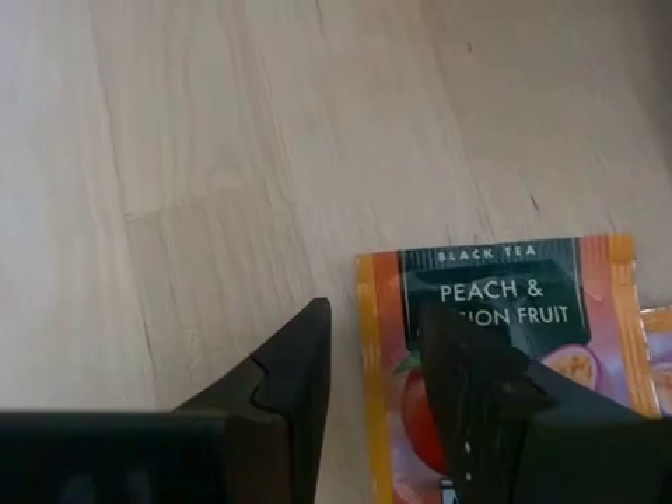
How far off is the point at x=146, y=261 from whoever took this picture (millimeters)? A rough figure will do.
about 121 mm
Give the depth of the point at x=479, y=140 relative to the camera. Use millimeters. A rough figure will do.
about 120 mm
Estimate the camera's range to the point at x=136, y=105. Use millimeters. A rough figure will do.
about 129 mm
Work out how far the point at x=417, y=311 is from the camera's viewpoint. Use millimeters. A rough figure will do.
about 107 mm
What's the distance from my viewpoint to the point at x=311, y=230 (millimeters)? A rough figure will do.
about 119 mm
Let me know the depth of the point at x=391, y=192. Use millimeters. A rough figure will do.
about 119 mm
